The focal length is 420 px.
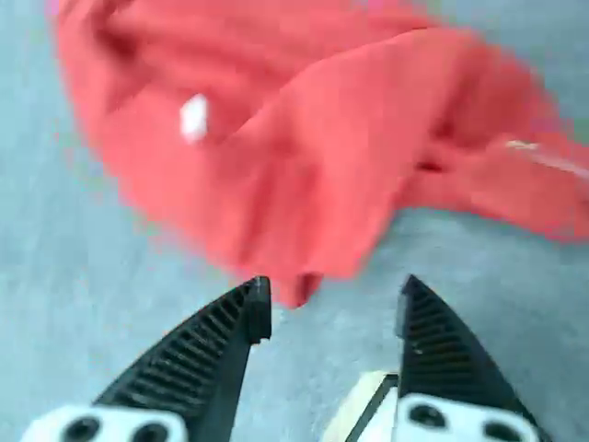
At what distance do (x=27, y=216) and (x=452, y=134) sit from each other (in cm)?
28.2

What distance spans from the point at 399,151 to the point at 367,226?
0.05m

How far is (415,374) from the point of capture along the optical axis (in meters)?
0.09

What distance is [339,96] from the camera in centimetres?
23.7

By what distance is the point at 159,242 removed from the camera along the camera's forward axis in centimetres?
27.4

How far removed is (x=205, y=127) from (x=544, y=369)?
9.50 inches

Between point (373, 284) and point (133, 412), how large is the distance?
0.19m

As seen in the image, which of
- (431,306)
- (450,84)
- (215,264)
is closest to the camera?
(431,306)

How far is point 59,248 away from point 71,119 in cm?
8.8

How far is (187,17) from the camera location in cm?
25.7

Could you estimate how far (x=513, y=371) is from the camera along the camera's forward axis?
0.783 ft

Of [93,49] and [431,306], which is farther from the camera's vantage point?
[93,49]

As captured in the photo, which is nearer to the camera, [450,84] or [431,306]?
[431,306]

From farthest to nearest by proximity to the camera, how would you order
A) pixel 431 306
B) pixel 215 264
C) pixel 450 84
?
pixel 215 264 → pixel 450 84 → pixel 431 306

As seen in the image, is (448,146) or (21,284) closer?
(448,146)

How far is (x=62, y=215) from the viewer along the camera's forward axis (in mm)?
286

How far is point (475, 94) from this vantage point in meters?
0.23

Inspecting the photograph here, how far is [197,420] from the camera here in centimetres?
7.8

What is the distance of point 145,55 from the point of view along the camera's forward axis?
0.870 ft

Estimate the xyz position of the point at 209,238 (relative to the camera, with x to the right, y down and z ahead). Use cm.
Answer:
(-4.8, 1.3, 26.3)

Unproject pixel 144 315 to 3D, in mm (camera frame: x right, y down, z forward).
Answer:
(-94, 66, 281)

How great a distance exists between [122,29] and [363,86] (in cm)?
15.7

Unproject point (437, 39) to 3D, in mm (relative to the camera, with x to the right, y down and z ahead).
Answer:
(82, -96, 227)
